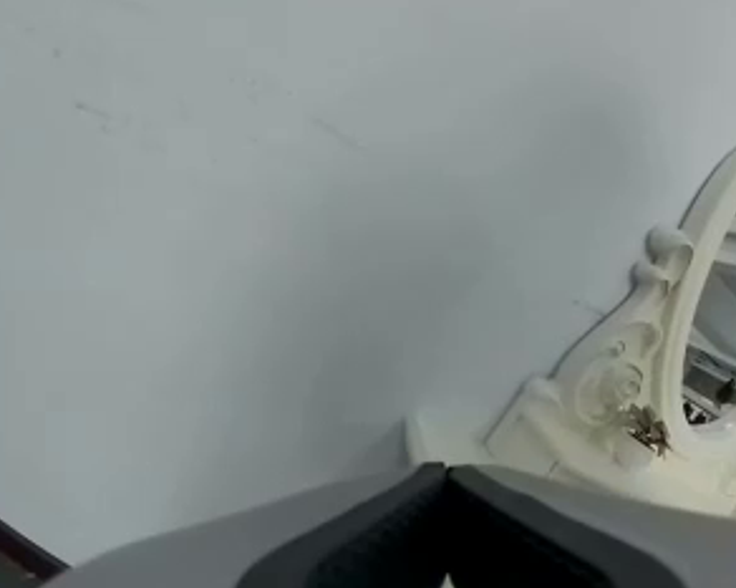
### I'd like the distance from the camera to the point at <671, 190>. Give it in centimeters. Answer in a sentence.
From the viewpoint of this photo, the point at <671, 190> is 45.0 centimeters away.

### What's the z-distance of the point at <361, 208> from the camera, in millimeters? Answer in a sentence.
The range from the camera to the point at <361, 208> is 450 millimeters.

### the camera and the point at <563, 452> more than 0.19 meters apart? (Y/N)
Y

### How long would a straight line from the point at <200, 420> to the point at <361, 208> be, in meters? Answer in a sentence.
The Euclidean distance from the point at <200, 420> to the point at <361, 208> measures 0.360 meters.

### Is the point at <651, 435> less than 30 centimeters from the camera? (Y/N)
N

